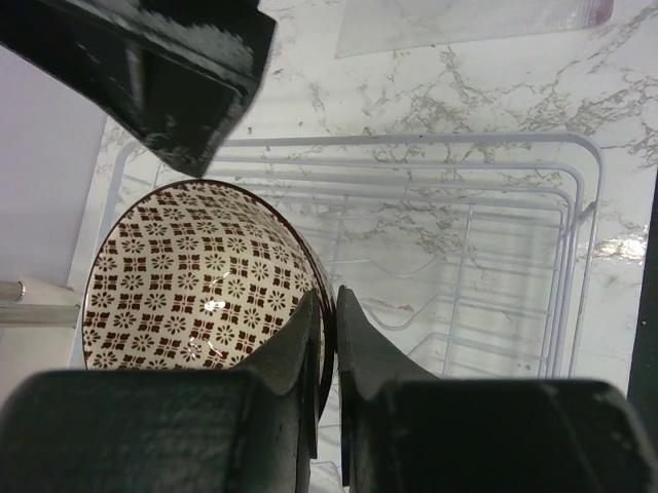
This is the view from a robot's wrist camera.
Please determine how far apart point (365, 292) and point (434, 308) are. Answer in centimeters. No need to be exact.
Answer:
~6 centimeters
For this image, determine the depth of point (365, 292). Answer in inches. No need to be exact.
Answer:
~14 inches
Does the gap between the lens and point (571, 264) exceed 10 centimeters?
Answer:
Yes
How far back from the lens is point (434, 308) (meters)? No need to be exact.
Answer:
~0.33 meters
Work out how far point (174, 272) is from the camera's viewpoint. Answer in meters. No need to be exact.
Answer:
~0.19 meters
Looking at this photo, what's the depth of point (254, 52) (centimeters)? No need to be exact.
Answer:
~8 centimeters
